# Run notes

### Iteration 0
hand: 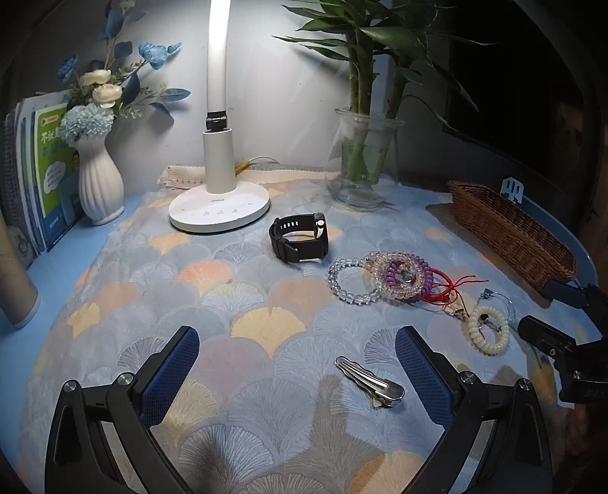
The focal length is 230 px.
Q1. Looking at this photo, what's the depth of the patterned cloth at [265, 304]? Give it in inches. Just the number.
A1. 8

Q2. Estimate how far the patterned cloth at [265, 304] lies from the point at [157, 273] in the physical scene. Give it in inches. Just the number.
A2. 5

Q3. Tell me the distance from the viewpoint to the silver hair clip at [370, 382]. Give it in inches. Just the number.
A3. 5

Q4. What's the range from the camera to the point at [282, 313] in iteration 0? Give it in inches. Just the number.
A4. 8

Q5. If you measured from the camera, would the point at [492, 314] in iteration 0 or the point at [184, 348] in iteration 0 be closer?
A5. point at [184, 348] in iteration 0


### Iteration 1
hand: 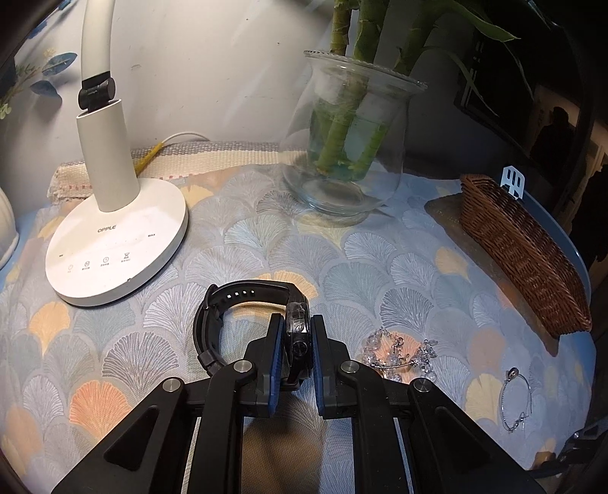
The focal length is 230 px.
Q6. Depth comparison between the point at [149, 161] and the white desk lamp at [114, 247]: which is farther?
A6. point at [149, 161]

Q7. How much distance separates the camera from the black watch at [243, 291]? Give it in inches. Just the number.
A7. 6

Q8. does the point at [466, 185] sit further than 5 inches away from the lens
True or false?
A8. True.

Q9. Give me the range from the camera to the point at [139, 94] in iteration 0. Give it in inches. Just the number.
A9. 11

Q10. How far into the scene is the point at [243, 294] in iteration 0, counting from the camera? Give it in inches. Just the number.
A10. 8

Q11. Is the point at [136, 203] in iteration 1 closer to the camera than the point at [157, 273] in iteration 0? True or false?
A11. True.

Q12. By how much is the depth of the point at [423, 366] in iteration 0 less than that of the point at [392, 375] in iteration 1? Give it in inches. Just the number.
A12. 2

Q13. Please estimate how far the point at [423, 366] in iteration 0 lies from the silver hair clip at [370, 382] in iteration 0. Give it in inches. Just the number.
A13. 3

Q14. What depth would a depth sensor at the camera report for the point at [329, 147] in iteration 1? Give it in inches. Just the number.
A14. 8

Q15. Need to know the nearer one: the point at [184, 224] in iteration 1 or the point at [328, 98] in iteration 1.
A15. point at [328, 98] in iteration 1

